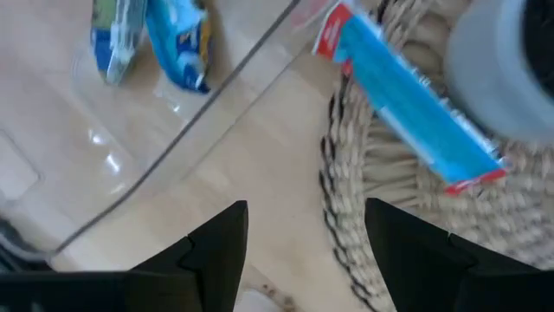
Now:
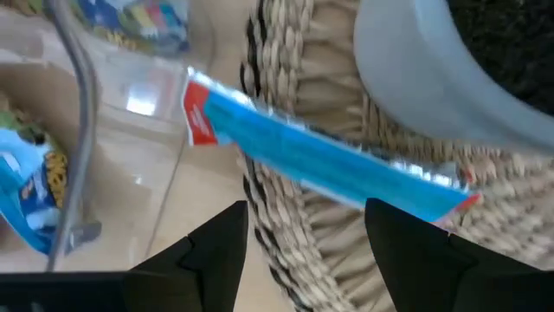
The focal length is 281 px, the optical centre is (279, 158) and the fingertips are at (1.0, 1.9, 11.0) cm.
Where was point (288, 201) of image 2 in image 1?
[358, 126]
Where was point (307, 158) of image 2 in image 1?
[396, 91]
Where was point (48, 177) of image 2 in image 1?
[200, 35]
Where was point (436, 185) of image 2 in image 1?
[480, 146]
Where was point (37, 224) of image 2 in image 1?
[182, 64]
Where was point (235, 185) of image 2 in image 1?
[322, 100]
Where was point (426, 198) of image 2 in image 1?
[464, 156]
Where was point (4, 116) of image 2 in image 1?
out of view
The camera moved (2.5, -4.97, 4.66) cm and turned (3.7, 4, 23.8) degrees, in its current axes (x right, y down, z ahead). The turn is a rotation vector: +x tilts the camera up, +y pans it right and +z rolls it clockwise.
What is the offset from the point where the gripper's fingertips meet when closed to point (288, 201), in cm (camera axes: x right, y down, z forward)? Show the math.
In image 1: (358, 126)
Lens distortion: small
Without the rotation = (358, 126) rotated by (-3.7, -4, -23.8) degrees = (322, 120)
Disparity in y = 120 - 201 = -81 px
Pixels from centre = 120 - 158 = -38 px
Depth = (focal length · move down - pixels from centre · move ahead) / disparity = (281 · (-4.97) - (-38) · 4.66) / (-81) = (-1396.57 - (-177.08)) / (-81) = -1219.49 / (-81) = 15.1 cm
Right of the camera = (x - centre x) · depth / focal length = (288 - 279) · 15.1 / 281 = 0.5 cm
Down from the camera = (y - centre y) · depth / focal length = (201 - 158) · 15.1 / 281 = 2.3 cm
Offset = (right, down, depth) - fingertips = (0.5, 2.3, 15.1) - (1.0, 1.9, 11.0) = (-0.5, 0.4, 4.1) cm
If I closed now, would that point be between the fingertips? no
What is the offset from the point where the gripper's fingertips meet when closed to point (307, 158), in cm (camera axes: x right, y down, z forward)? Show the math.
In image 1: (396, 91)
Lens distortion: small
Without the rotation = (396, 91) rotated by (-3.7, -4, -23.8) degrees = (341, 75)
Disparity in y = 75 - 158 = -83 px
Pixels from centre = 75 - 158 = -83 px
Depth = (focal length · move down - pixels from centre · move ahead) / disparity = (281 · (-4.97) - (-83) · 4.66) / (-83) = (-1396.57 - (-386.78)) / (-83) = -1009.79 / (-83) = 12.2 cm
Right of the camera = (x - centre x) · depth / focal length = (307 - 279) · 12.2 / 281 = 1.2 cm
Down from the camera = (y - centre y) · depth / focal length = (158 - 158) · 12.2 / 281 = 0.0 cm
Offset = (right, down, depth) - fingertips = (1.2, 0.0, 12.2) - (1.0, 1.9, 11.0) = (0.2, -1.9, 1.2) cm
If I closed now, would that point be between the fingertips? no
